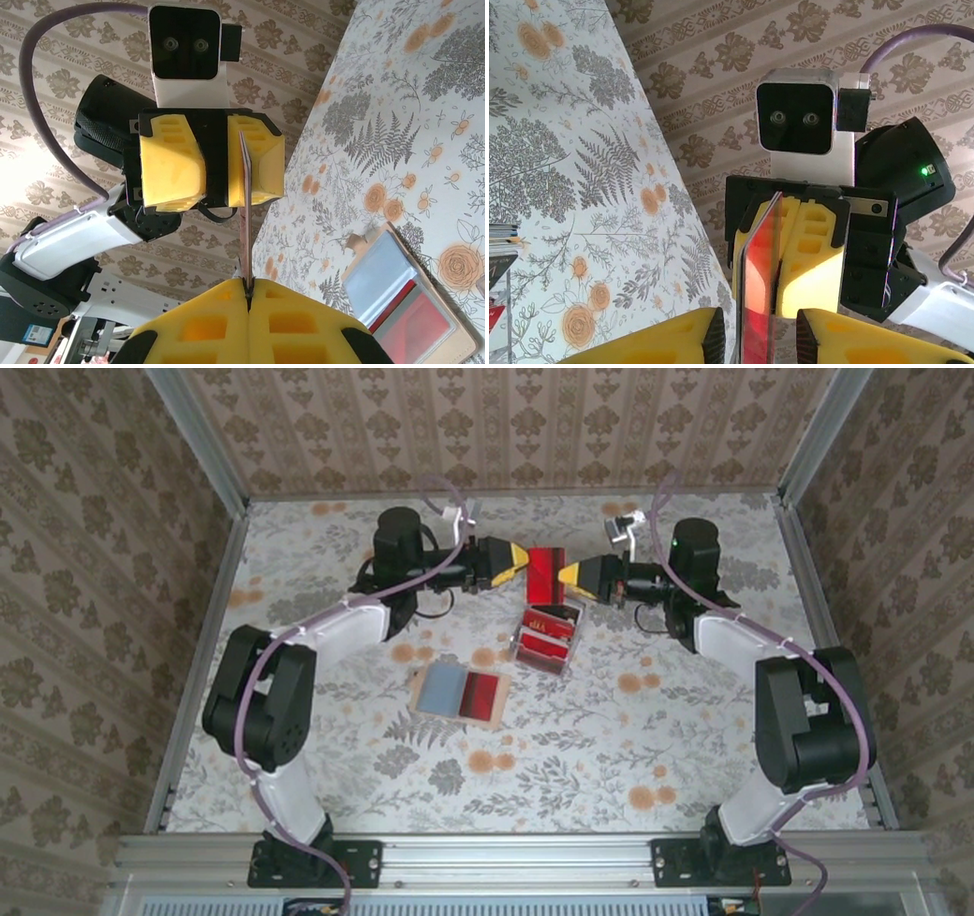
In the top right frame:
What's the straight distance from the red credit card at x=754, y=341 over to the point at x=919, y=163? It comes to 19.3 centimetres.
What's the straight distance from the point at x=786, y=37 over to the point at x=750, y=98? It comes to 12.0 centimetres.
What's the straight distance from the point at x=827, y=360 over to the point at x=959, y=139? It comes to 67.2 centimetres.
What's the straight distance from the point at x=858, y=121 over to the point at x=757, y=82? It comes to 48.2 centimetres.
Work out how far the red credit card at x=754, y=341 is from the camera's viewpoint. That's 12.6 centimetres.
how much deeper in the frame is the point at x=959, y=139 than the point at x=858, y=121 Around 41.4 centimetres deeper.
